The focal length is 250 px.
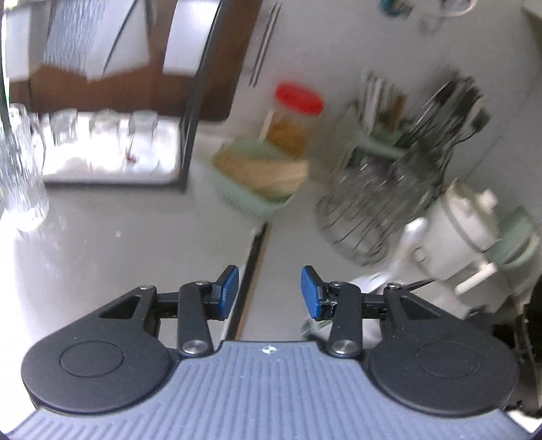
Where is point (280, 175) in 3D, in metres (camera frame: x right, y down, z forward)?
(0.016, -0.059, 0.393)

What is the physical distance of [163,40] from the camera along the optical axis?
0.227 metres

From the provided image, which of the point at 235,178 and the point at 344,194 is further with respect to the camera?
the point at 344,194

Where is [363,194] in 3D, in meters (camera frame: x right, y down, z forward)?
(0.165, -0.034, 0.430)

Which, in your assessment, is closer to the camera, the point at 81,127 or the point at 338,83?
the point at 81,127

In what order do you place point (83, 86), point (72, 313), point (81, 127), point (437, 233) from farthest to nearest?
point (437, 233)
point (81, 127)
point (83, 86)
point (72, 313)

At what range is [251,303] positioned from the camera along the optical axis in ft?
1.053

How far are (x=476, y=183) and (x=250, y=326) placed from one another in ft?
3.804

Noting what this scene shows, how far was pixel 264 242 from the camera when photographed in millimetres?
394

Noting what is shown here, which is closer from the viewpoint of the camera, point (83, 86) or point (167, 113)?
point (83, 86)

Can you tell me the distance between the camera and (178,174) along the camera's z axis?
0.390 metres

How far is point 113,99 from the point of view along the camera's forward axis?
0.312m

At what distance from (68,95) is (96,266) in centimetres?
26.2

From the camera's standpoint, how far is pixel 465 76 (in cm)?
48.3

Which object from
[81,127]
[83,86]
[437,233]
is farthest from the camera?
[437,233]

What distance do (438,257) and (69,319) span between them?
25.48 inches

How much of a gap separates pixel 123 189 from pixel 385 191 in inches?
18.04

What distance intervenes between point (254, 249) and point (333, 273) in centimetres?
13.7

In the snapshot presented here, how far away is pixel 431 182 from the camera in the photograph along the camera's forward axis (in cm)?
47.3

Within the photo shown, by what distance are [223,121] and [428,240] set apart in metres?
0.476

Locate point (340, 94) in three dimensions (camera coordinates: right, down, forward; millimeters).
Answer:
(151, -253, 490)

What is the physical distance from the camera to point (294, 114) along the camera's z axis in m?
0.422

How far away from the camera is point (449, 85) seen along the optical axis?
445 mm
